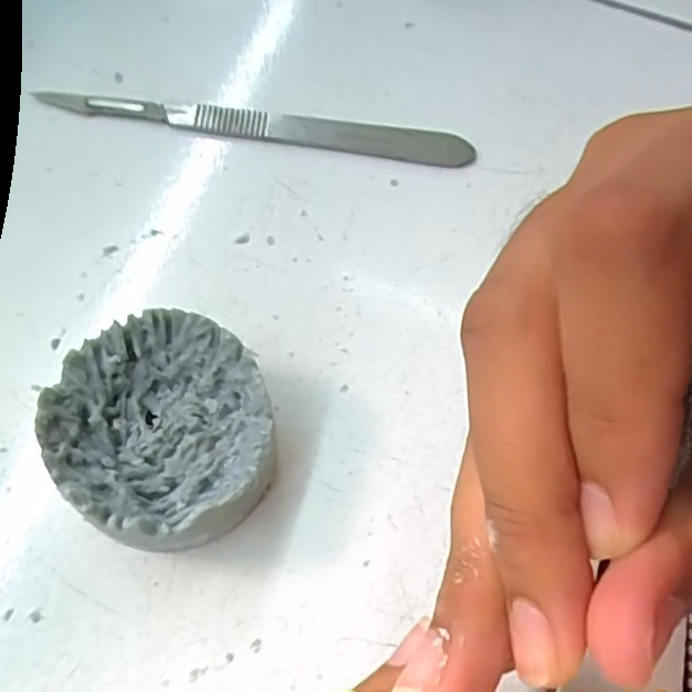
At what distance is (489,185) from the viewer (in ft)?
0.724

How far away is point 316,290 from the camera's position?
0.197 m

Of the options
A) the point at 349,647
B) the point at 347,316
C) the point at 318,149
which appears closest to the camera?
the point at 349,647

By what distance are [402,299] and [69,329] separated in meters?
0.094

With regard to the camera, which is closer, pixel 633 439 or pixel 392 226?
pixel 633 439

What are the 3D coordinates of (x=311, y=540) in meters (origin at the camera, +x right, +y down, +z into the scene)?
(-0.009, 0.048, 0.167)

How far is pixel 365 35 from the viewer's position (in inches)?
13.05

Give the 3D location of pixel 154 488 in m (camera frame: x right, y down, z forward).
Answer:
(-0.046, 0.034, 0.160)

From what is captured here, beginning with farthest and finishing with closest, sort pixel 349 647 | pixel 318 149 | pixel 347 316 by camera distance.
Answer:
pixel 318 149 → pixel 347 316 → pixel 349 647

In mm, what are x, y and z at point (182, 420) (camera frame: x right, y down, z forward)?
(-40, 18, 165)

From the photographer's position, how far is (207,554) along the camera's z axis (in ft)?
0.536

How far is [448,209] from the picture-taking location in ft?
0.701

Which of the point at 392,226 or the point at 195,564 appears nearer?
the point at 195,564

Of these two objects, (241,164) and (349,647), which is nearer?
(349,647)

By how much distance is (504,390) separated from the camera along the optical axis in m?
0.093

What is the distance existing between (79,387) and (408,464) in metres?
0.085

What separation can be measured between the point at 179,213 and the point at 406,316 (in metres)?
0.074

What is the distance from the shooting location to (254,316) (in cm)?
19.0

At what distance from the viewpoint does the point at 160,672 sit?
15.1cm

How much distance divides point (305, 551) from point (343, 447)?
28 millimetres

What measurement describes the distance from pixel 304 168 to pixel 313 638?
137 millimetres

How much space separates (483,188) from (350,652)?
145 mm

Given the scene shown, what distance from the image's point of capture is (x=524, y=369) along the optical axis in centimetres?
9.1
